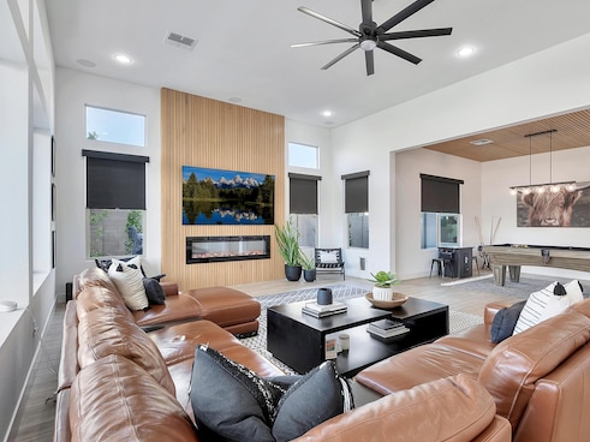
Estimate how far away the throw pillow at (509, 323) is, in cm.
210.7
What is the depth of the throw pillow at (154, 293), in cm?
328.9
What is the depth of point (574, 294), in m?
2.00
